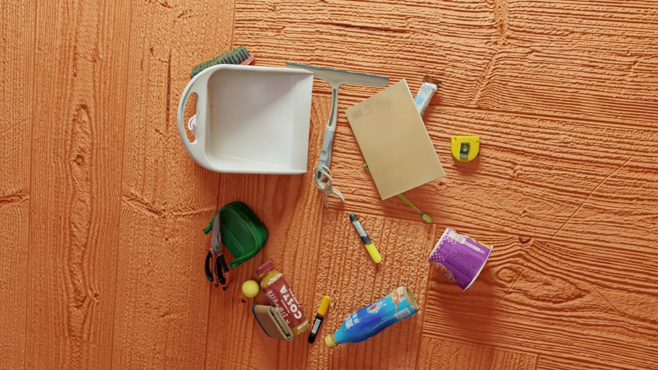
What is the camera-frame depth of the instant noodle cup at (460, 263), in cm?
97.1
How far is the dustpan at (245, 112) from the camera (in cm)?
91.9
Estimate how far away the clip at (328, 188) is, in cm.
101.8
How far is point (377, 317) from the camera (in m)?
1.004
